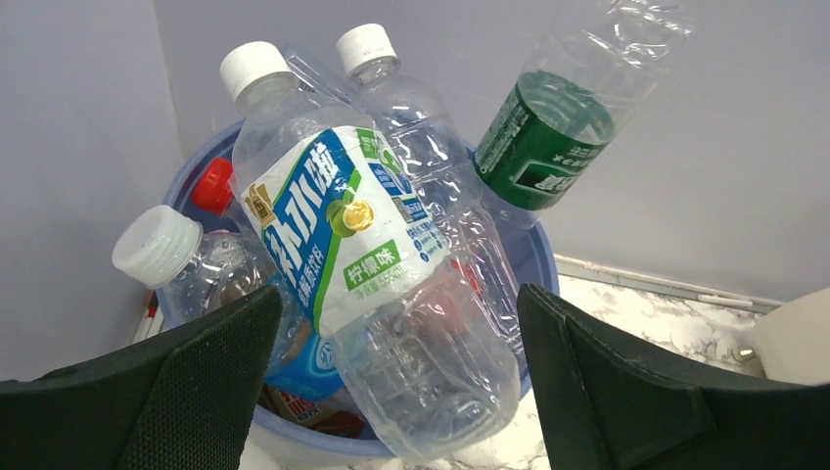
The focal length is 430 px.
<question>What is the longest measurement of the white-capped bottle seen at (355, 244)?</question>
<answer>19.1 cm</answer>
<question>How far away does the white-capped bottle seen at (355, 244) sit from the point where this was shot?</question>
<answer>16.5 cm</answer>
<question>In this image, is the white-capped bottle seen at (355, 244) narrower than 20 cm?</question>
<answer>Yep</answer>
